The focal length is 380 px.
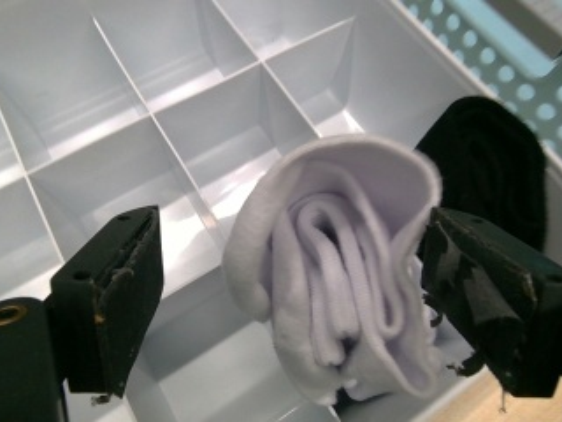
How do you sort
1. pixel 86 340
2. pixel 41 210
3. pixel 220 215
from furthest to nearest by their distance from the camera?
pixel 220 215, pixel 41 210, pixel 86 340

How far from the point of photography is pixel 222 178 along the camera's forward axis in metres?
0.225

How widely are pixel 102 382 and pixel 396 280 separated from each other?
0.216ft

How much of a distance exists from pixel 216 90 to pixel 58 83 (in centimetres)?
10.4

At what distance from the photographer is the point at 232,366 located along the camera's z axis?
7.37 inches

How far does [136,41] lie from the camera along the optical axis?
0.738 ft

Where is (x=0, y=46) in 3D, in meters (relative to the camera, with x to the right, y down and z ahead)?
(-0.142, -0.083, 0.184)

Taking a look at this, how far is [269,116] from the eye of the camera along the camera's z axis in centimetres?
21.6

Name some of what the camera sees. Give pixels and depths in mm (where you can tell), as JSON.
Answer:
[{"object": "black sock", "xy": [494, 166], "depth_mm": 155}, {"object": "rolled white sock", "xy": [336, 282]}]

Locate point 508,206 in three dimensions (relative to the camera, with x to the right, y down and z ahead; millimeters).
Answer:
(84, -2, 145)

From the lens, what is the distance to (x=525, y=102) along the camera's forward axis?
220mm

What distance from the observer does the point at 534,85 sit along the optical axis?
209 mm

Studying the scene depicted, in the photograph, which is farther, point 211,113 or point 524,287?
point 211,113

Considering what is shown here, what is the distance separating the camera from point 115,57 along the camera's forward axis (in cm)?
18.8

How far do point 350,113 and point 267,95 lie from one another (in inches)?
2.65

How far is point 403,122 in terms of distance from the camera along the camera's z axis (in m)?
0.212

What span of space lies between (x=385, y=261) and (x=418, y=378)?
33mm

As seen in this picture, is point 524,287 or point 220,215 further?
point 220,215
